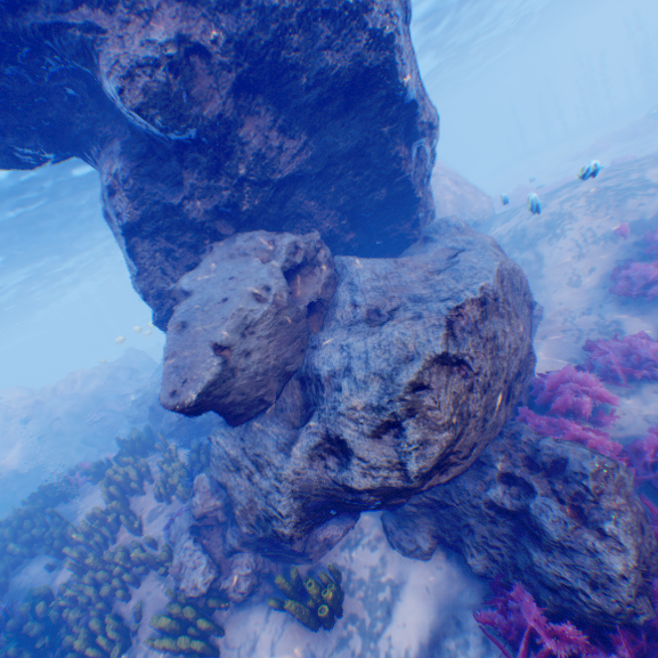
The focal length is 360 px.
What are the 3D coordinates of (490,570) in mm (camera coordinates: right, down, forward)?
(2024, 3032, 4641)

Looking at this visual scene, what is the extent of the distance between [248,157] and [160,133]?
52.7 inches

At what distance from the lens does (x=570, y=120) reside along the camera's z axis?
68.4 m

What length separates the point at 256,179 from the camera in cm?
629

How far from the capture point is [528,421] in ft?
20.3

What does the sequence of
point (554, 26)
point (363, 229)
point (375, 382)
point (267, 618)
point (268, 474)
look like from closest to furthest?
1. point (375, 382)
2. point (268, 474)
3. point (267, 618)
4. point (363, 229)
5. point (554, 26)

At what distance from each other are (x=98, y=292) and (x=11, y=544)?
64.4 meters

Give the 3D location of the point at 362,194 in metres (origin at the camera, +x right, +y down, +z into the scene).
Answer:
(0.65, -2.69, 7.29)

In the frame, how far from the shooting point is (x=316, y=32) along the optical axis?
515 cm

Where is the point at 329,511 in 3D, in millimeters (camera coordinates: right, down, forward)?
(-7, 2394, 4809)

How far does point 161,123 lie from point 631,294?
32.2 feet

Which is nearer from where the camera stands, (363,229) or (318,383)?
(318,383)

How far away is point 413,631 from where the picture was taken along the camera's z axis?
15.4ft

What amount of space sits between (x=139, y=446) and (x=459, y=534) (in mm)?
8965

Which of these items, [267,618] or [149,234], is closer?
[267,618]

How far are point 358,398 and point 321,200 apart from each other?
4503mm

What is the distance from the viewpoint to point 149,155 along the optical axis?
18.9 ft

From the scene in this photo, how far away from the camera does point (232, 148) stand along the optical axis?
19.0 ft

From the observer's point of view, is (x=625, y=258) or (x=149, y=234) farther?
(x=625, y=258)

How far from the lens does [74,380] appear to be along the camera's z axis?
2162cm

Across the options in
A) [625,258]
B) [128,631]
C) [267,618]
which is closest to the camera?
[267,618]

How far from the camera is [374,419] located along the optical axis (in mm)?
4226

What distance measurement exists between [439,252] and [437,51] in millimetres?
32059
